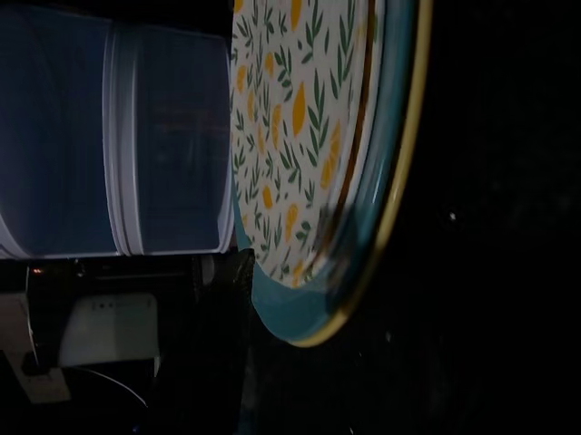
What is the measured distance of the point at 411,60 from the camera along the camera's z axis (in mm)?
86

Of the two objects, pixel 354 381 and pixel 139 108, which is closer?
pixel 354 381

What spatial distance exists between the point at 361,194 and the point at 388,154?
13mm

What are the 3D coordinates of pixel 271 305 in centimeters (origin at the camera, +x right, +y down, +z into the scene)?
(-0.9, 4.5, 18.5)

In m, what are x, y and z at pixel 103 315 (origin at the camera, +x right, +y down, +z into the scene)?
(-0.273, 0.144, 0.526)

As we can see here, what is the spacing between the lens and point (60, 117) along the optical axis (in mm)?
310

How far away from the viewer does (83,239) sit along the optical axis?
13.42 inches

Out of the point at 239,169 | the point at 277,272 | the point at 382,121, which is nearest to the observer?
the point at 382,121

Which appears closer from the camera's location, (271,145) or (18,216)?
(271,145)

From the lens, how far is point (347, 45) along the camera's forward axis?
0.10m

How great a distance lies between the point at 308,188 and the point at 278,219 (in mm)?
37

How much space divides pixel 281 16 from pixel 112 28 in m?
0.20

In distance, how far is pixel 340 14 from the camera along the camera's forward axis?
0.386 feet

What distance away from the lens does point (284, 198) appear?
0.606 feet

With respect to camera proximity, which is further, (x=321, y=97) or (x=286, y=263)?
(x=286, y=263)

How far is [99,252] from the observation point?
349 millimetres

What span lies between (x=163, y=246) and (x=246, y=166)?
15.3cm

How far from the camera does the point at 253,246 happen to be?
22.9cm

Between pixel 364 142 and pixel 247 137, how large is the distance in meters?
0.18

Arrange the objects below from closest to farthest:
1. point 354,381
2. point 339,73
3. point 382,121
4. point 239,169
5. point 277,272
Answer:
point 382,121, point 339,73, point 354,381, point 277,272, point 239,169

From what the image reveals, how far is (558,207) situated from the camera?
0.239ft

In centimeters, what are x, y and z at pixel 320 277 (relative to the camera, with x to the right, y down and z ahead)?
(1.1, 2.1, 12.8)

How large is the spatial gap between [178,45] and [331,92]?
23.3 cm
